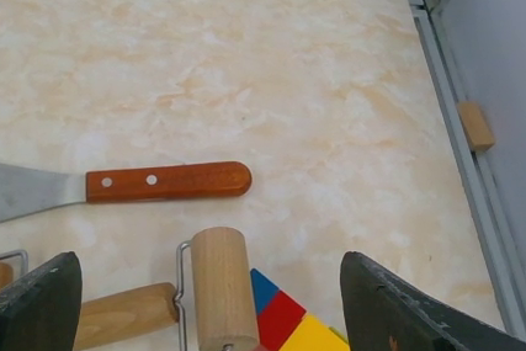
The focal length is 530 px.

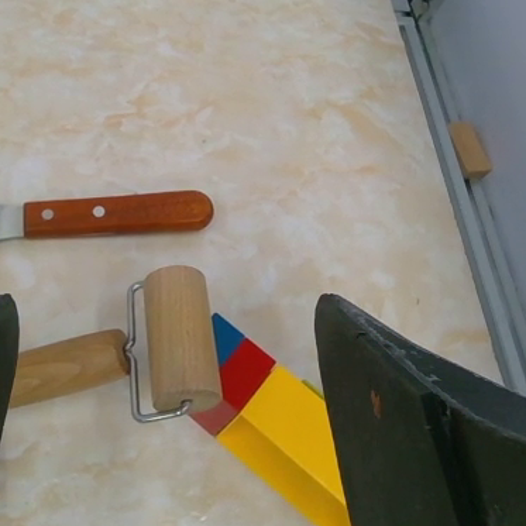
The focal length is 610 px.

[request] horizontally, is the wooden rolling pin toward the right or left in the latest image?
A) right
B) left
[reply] B) left
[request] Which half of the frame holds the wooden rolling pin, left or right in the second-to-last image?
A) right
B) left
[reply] B) left
